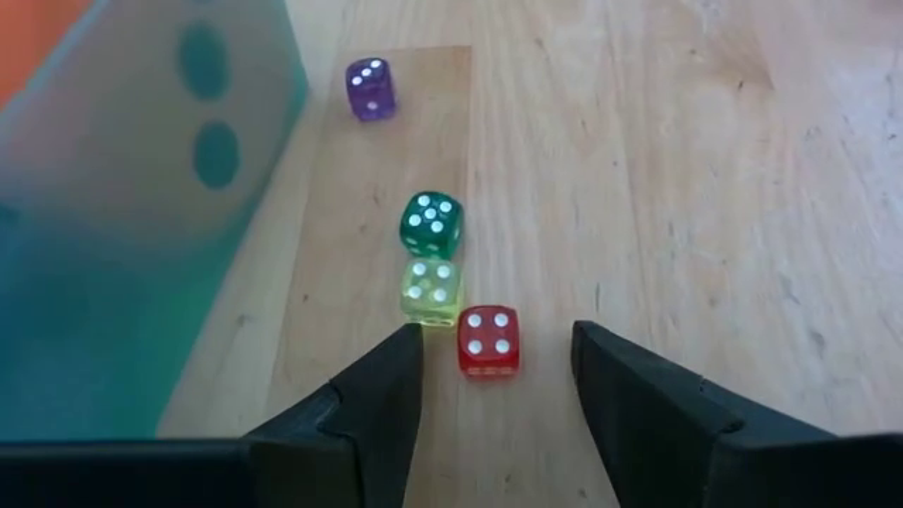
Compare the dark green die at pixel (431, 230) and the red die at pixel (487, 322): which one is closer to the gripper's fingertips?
the red die

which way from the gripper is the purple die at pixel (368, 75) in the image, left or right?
left

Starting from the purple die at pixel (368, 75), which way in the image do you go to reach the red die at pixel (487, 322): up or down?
down

